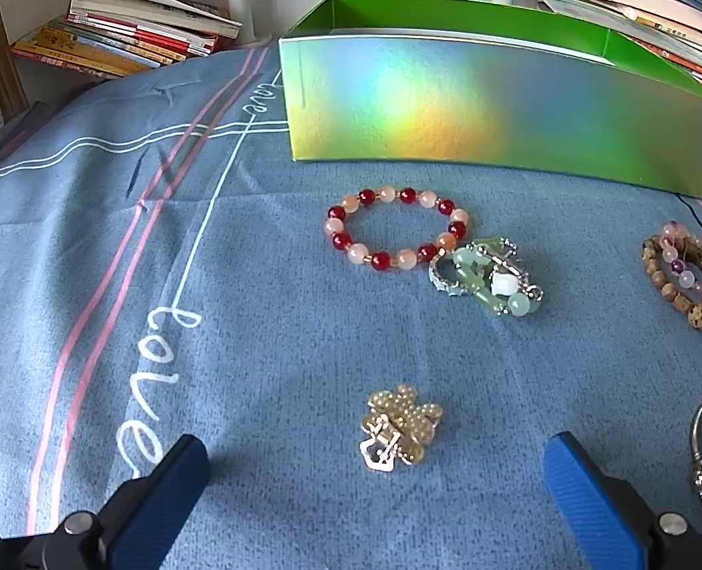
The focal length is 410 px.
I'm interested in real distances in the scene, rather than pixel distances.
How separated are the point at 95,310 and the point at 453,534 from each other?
16.5cm

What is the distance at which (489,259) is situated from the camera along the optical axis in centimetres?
14.6

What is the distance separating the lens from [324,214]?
19.1 cm

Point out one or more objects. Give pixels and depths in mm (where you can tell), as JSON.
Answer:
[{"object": "silver clasp", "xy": [401, 426], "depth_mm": 105}, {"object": "thin dark metal bangle", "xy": [700, 466]}, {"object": "blue-grey bedsheet", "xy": [253, 566], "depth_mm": 89}, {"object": "iridescent green foil wall", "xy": [507, 112], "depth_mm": 189}]

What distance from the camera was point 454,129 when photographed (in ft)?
0.660

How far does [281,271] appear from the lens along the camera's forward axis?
0.166 metres

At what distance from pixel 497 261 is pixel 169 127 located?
0.268 meters

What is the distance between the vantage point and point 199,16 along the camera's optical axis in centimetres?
40.1

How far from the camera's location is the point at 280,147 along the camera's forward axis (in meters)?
0.243

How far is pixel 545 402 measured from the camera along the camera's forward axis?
0.119 meters

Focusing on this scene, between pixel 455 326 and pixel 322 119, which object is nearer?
pixel 455 326

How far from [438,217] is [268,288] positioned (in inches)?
3.32

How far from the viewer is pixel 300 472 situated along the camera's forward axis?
4.30 inches

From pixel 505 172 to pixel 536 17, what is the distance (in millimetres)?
223

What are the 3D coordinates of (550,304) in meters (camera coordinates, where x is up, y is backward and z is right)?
(-0.007, -0.148, 0.078)

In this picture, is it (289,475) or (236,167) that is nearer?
(289,475)

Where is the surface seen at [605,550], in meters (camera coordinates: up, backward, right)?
(-0.053, -0.058, 0.052)

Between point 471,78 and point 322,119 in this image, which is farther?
point 322,119
